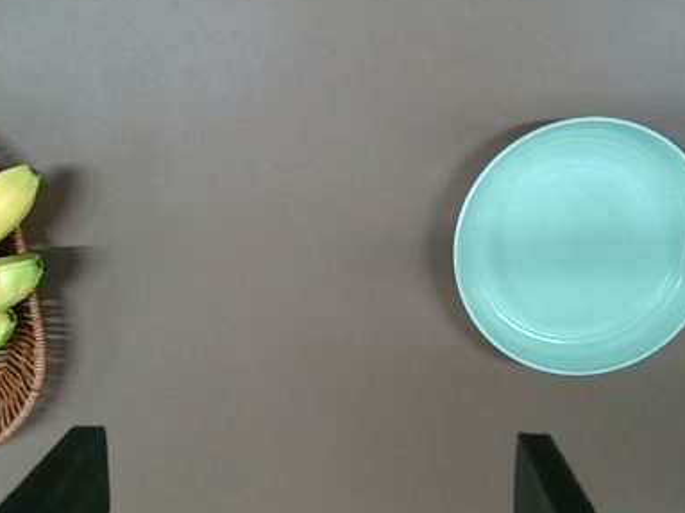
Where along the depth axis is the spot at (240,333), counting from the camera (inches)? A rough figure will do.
I'd estimate 22 in.
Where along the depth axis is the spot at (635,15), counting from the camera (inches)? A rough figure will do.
I'd estimate 19 in.
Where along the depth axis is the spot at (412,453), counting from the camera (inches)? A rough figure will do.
I'd estimate 23 in.
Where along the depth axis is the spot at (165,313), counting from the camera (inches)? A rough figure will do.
I'd estimate 22 in.
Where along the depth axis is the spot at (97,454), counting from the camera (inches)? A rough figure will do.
I'd estimate 6 in.
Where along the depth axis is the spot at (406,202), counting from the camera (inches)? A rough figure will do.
I'd estimate 21 in.
